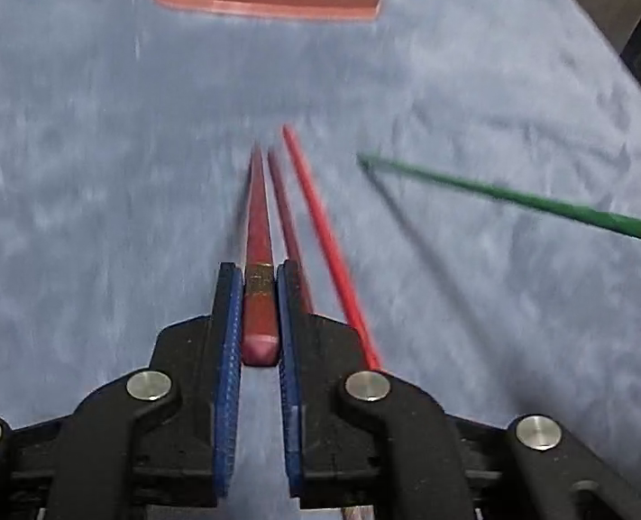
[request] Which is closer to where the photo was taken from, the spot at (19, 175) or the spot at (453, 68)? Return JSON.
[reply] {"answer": "spot at (19, 175)"}
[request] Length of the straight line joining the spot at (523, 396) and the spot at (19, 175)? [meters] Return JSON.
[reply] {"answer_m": 0.298}
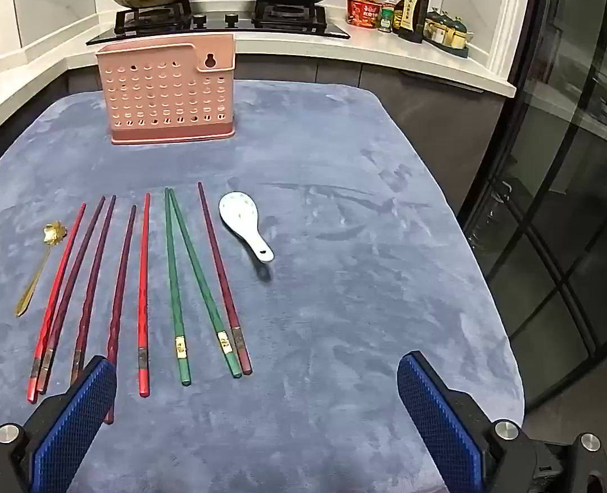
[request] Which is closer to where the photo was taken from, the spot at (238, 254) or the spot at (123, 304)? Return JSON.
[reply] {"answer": "spot at (123, 304)"}
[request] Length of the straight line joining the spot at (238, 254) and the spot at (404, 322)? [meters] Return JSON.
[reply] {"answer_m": 0.166}
